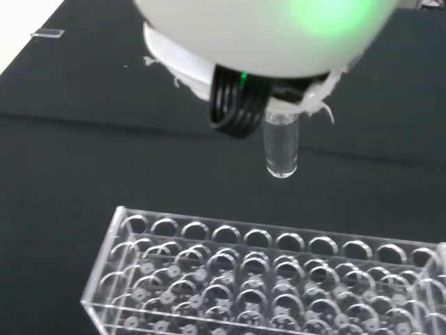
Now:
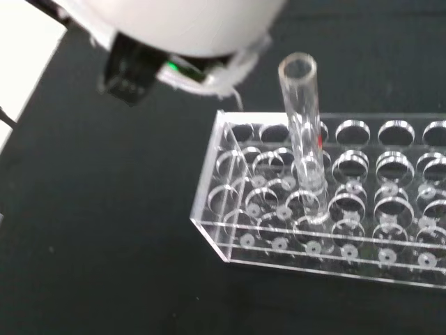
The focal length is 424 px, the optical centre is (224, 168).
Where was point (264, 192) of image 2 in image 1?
[151, 279]
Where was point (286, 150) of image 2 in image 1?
[174, 243]
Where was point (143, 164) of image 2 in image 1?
[40, 245]
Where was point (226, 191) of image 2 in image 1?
[116, 276]
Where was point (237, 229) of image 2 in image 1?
[122, 311]
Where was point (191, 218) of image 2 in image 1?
[82, 300]
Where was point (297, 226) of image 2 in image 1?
[177, 310]
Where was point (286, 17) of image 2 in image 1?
[185, 129]
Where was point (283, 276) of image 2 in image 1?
out of view
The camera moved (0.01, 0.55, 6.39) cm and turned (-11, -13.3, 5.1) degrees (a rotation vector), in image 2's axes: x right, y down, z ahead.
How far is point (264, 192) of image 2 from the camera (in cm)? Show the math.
Same point in image 1: (151, 279)
Lens distortion: small
Corrected for the turn = (151, 279) rotated by (11, 13.3, -5.1) degrees = (257, 196)
Disparity in x = 257 - 264 = -7 px, too small to triangulate
Depth by eye: about 32.4 cm
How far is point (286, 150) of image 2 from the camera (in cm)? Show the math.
Same point in image 1: (174, 243)
Lens distortion: small
Corrected for the turn = (174, 243) rotated by (11, 13.3, -5.1) degrees = (276, 160)
Disparity in x = 276 - 286 = -10 px
Pixels from centre = 276 - 224 = 52 px
Depth = (focal length * move right - pixels from centre * move ahead) / disparity = (424 * 0.01 - 52 * 6.39) / (-10) = (4.24 - 332.28) / (-10) = -328.04 / (-10) = 32.8 cm
